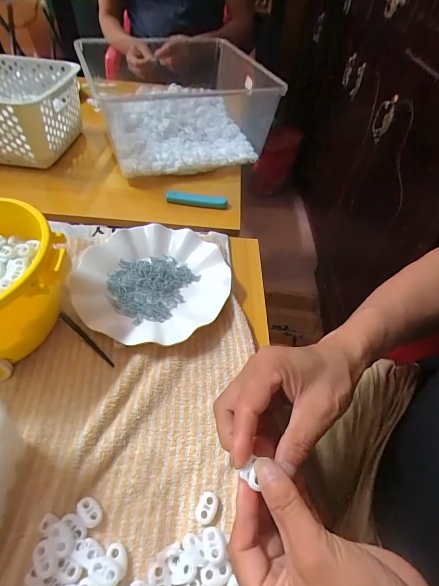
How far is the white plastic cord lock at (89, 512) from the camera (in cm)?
25.4
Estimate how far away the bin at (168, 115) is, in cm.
61.7
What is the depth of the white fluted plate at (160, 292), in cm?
40.1
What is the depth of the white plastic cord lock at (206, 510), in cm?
26.4
